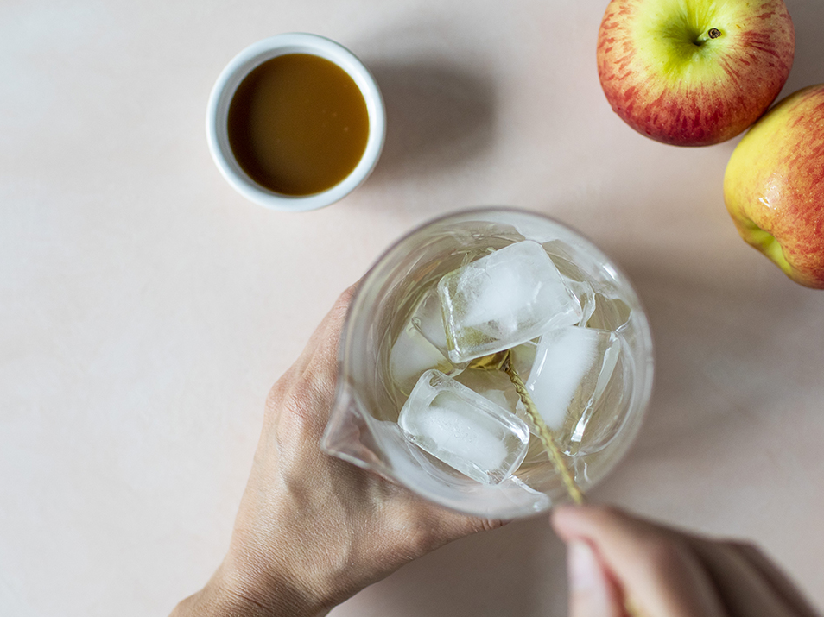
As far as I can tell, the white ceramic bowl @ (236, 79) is 316 mm from the camera.
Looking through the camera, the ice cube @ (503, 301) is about 276 mm away.
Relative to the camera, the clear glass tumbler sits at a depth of 287 mm.
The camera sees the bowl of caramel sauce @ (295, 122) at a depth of 323 mm.
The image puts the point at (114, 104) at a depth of 340 mm.
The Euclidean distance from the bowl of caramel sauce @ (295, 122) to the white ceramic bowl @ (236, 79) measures 25 mm.
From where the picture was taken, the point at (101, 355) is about 344 mm away.
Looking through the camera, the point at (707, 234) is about 336 mm away.
